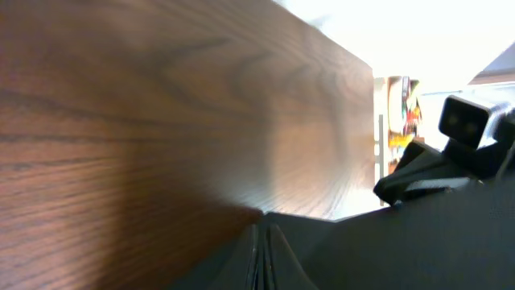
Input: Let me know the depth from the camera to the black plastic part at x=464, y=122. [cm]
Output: 22.8
